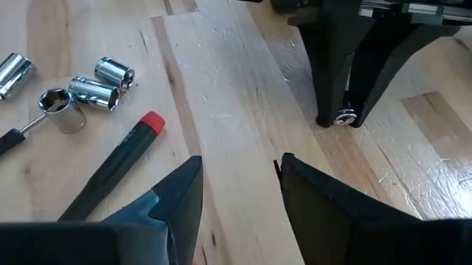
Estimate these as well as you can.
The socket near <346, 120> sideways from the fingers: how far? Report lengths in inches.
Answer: 3.2 inches to the right.
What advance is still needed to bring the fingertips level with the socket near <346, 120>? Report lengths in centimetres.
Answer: 8.1 centimetres.
